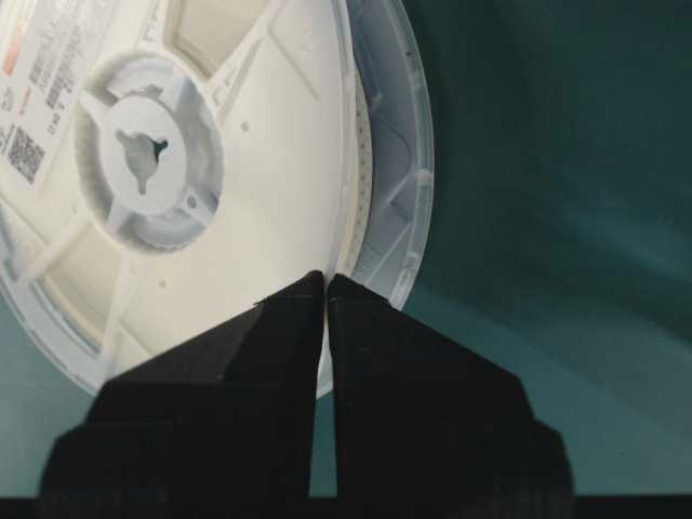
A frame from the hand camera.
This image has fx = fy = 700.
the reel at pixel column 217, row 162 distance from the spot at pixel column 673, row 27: 11.5 cm.
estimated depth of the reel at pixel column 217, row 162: 19.3 cm.
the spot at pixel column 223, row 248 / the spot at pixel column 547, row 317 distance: 8.8 cm.
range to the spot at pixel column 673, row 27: 13.5 cm.
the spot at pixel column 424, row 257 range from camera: 18.3 cm.
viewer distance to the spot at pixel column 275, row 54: 17.9 cm.
